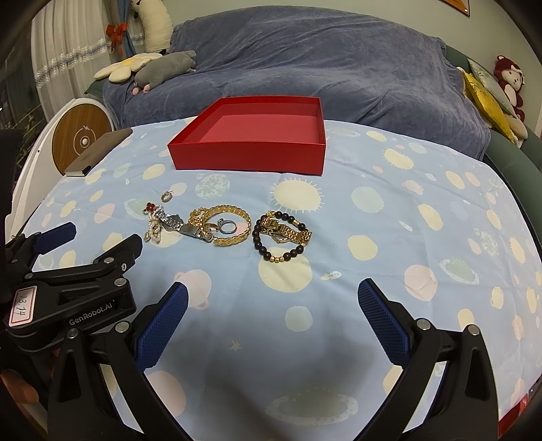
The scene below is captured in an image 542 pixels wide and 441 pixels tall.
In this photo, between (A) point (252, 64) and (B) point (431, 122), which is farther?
(A) point (252, 64)

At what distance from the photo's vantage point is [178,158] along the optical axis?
0.987ft

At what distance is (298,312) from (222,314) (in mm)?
67

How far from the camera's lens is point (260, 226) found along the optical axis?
0.229 m

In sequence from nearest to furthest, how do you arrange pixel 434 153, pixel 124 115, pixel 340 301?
pixel 340 301, pixel 434 153, pixel 124 115

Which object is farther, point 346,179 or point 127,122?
point 127,122

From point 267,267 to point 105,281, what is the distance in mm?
145

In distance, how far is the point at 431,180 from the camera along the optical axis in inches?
11.22

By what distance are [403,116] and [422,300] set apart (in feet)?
2.793

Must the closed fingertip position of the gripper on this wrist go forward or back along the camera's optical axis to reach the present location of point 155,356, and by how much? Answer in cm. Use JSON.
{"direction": "back", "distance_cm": 6.6}

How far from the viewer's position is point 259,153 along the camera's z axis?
276mm

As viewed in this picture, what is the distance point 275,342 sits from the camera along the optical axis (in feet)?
0.493

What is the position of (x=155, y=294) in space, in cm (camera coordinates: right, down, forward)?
(-11.6, 7.5, 17.8)

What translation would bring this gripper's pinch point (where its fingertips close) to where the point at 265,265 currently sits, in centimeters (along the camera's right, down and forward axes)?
(-0.6, 0.8, 7.0)

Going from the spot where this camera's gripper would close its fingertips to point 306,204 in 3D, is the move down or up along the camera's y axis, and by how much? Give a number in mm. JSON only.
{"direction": "up", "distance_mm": 55}

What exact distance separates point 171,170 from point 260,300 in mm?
266

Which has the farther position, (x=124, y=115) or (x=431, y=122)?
(x=124, y=115)

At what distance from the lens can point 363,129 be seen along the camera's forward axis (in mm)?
401

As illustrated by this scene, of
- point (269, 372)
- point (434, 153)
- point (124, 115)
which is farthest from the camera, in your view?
point (124, 115)

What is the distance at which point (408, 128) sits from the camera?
698 millimetres

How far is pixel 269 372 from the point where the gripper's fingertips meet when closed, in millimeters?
84

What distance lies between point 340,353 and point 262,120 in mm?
450

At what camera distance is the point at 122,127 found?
94.4cm

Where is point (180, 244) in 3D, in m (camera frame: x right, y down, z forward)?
(-0.103, 0.028, 0.220)

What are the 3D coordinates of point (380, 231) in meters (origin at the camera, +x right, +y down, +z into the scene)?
(0.129, 0.014, 0.221)

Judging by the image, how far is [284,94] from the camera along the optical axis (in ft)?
2.489

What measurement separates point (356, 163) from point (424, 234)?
15.7 cm
